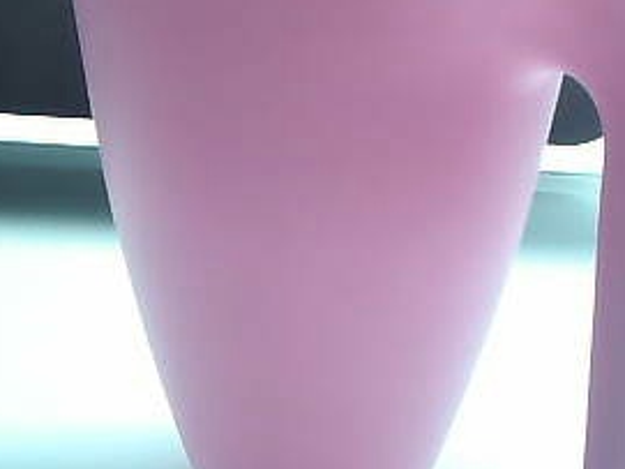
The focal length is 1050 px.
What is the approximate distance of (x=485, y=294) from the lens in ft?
0.953

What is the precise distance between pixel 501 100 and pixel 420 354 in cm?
7.9

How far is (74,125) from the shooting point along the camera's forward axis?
25.82 inches

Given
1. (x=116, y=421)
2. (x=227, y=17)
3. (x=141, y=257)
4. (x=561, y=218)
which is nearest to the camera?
(x=227, y=17)

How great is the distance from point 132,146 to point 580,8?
11.8cm

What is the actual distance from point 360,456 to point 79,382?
154 millimetres

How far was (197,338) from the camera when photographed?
29.4cm

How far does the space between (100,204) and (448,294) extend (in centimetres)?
33.6

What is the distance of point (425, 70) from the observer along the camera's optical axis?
23.5 centimetres

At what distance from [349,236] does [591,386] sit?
0.069 metres

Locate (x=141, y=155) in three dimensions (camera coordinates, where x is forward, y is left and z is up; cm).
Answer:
(27.1, 4.3, 2.0)

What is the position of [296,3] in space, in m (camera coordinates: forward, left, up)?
(0.229, 0.003, 0.050)

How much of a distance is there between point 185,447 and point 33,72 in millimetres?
349

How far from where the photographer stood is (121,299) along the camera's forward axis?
19.02 inches

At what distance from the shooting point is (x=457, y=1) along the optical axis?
22.4 centimetres

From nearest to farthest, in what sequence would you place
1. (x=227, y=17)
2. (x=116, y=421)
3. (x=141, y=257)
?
1. (x=227, y=17)
2. (x=141, y=257)
3. (x=116, y=421)

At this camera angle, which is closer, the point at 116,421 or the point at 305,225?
the point at 305,225

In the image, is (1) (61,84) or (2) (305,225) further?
(1) (61,84)

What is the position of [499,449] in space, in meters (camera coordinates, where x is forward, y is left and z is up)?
(0.381, -0.069, -0.079)

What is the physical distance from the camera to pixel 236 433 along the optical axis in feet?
1.016

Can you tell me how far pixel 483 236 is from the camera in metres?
0.272

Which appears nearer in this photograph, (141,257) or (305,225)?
(305,225)

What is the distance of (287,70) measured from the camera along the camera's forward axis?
0.779 feet
